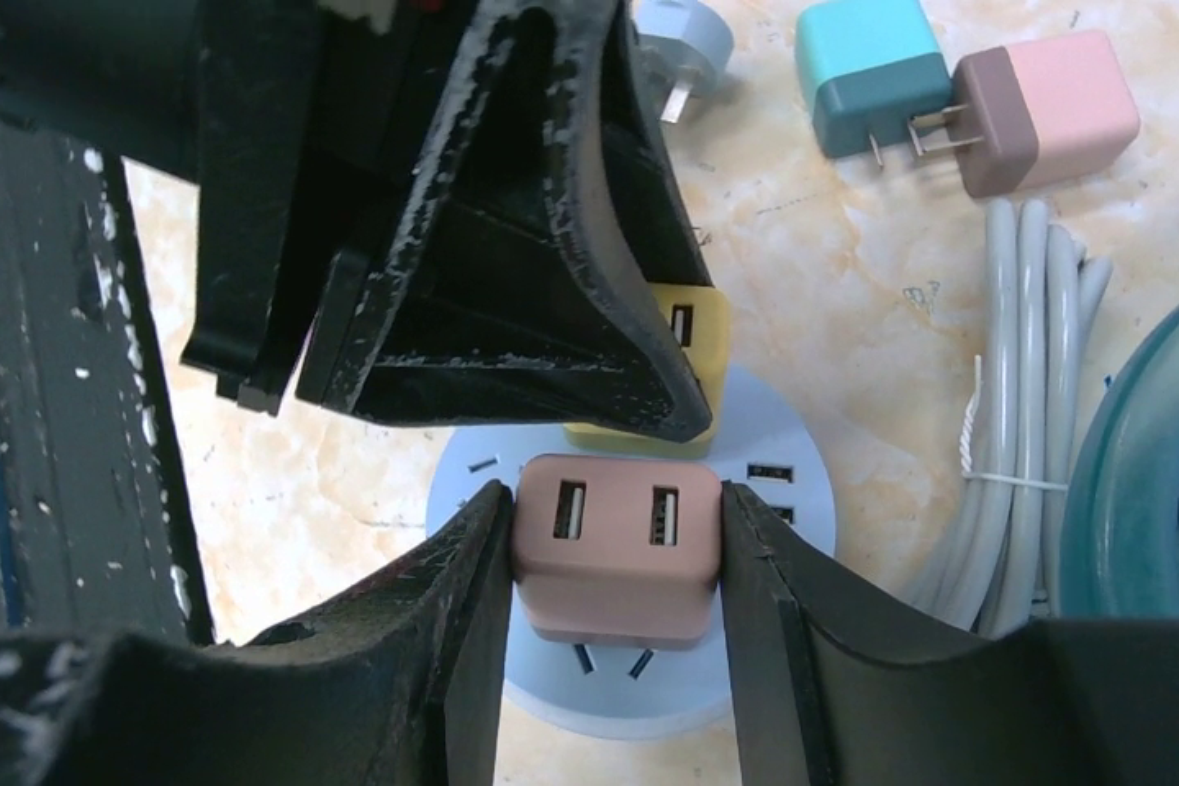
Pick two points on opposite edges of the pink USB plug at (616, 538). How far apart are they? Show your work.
Physical size ≈ 3.8 cm
Endpoints: (609, 644), (622, 459)
Size in pixels = √((622 - 609)² + (644 - 459)²) = 185 px
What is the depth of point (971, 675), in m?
0.043
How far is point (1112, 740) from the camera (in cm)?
3.2
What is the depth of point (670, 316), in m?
0.162
